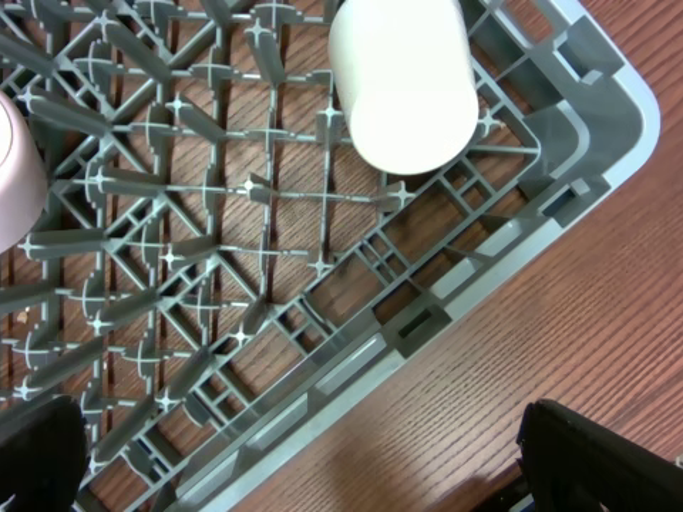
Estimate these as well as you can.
Q1. Tell the distance of the fingers tips to the grey dish rack near (571, 118).
A1. Approximately 235 millimeters.

